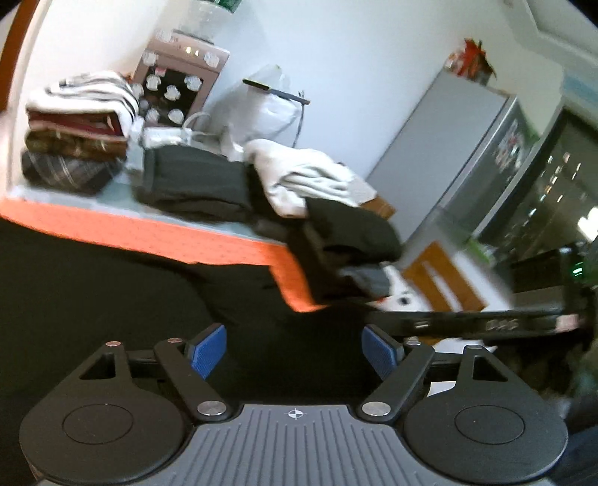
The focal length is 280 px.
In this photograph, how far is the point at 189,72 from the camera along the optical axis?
2.263 ft

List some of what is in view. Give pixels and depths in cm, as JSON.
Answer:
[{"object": "orange table cover", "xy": [150, 232], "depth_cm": 44.6}, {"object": "patterned box", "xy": [176, 82], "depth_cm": 69.8}, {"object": "grey fridge", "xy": [460, 150], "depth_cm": 112.5}, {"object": "black garment", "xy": [112, 284], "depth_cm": 31.8}]

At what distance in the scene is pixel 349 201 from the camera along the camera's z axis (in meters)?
0.67

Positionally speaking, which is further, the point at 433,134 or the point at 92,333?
the point at 433,134

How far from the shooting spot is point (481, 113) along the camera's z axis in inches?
40.26

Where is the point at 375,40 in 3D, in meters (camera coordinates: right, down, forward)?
(0.378, -1.049, 0.989)

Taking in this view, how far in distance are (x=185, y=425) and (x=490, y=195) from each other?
1.81m

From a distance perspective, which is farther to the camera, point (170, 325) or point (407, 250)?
point (407, 250)

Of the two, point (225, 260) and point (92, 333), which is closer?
point (92, 333)

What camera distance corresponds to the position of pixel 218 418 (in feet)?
0.18

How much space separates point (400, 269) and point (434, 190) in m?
0.44

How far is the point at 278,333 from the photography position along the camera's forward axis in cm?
42.0

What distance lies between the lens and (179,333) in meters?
0.33

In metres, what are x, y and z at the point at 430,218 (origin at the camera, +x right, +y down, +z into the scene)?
(0.662, -0.207, 1.252)

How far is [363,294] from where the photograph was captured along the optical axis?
21.61 inches

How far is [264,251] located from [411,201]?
1.04 meters

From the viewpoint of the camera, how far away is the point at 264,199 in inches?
23.90

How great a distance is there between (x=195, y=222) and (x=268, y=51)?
0.85 meters
